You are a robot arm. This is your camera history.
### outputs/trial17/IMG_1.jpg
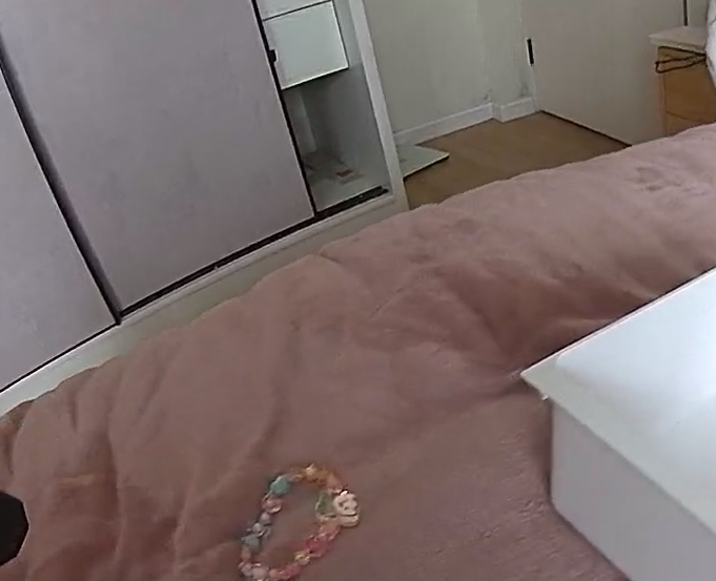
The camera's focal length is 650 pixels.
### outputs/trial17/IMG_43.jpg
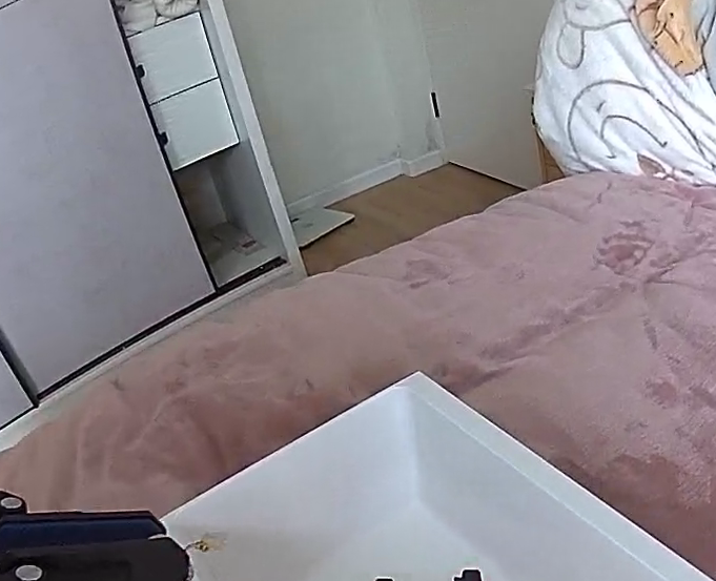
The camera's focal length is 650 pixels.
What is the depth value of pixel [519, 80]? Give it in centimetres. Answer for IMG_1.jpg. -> 245.0cm
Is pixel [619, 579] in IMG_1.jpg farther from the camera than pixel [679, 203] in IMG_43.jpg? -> no
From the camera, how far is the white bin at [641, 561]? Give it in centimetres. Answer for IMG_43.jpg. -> 23.4cm
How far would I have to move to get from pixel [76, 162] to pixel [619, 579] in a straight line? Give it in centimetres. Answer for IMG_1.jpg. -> 147.7cm
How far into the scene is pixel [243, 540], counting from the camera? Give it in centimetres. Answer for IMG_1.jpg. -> 34.9cm
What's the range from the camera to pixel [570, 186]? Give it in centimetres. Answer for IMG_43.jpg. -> 74.9cm
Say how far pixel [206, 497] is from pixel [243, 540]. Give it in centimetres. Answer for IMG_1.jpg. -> 4.1cm
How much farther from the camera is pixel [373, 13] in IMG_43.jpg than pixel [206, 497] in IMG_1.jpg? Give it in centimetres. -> 196.5cm
